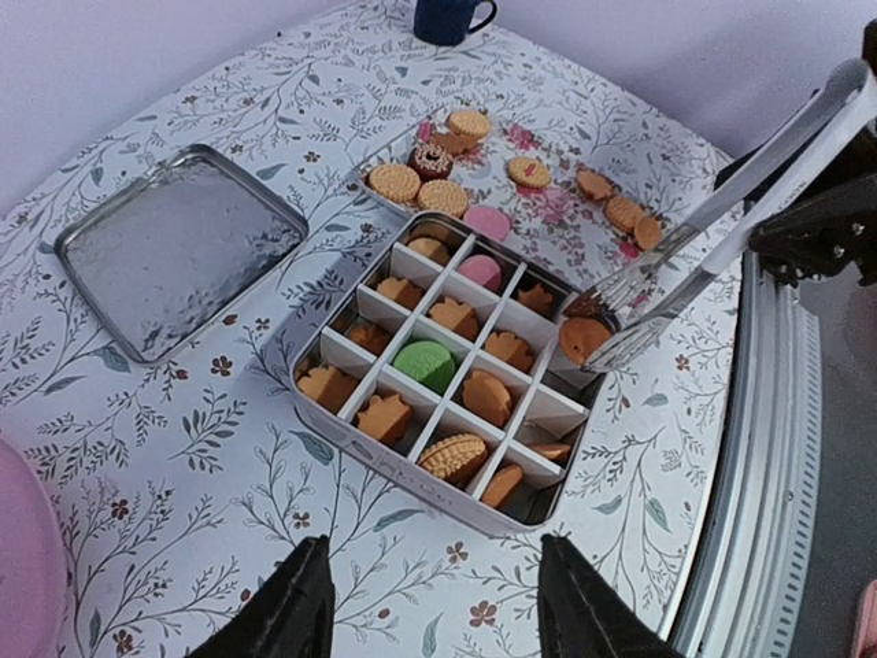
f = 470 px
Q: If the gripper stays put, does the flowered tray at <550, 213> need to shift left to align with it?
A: yes
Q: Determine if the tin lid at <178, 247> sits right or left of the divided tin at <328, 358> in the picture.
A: left
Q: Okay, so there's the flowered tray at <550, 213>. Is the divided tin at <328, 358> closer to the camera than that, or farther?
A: closer
